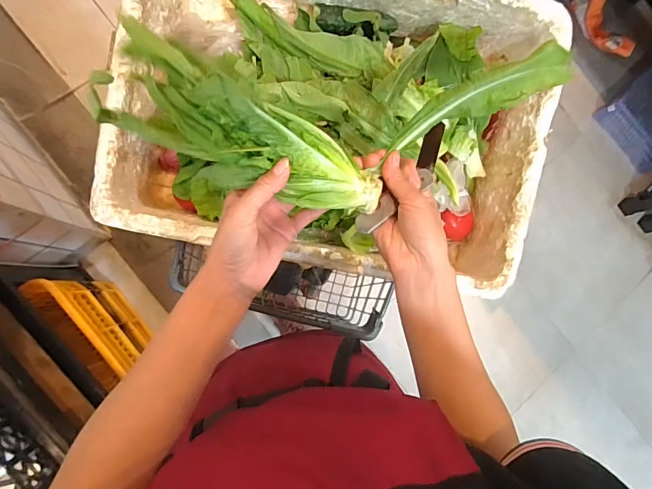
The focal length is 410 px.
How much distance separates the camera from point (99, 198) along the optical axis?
0.456 metres

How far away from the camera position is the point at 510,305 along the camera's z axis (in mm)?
1467

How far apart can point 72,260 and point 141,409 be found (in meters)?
1.062

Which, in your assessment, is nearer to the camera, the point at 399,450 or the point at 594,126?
the point at 399,450

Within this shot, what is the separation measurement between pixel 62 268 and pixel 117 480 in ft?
3.397

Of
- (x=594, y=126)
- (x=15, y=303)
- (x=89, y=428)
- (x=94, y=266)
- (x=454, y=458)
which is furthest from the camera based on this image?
(x=594, y=126)

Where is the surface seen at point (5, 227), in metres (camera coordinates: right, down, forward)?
(-0.632, -0.033, 0.799)

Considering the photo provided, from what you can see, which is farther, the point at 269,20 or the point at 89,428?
the point at 269,20

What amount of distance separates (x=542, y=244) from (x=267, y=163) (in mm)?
1506

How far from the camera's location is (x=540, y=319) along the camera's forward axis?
149.4 cm

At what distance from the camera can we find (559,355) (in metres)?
1.518

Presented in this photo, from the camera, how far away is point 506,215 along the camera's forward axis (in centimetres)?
53.5

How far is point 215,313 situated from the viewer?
0.331 metres

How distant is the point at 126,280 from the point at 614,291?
5.805 ft

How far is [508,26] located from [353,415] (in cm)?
52.8

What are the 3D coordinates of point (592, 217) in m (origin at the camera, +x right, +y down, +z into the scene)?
(1.056, -0.109, 1.606)

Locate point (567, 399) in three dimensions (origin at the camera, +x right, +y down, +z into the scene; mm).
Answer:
(910, 582, 1526)

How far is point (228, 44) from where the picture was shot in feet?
1.687

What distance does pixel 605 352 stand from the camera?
1539 millimetres

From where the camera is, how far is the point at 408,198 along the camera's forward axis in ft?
1.167

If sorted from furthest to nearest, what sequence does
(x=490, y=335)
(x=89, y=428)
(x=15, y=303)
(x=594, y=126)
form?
(x=594, y=126), (x=490, y=335), (x=15, y=303), (x=89, y=428)

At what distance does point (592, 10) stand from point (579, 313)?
3.836 ft

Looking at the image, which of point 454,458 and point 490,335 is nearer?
point 454,458
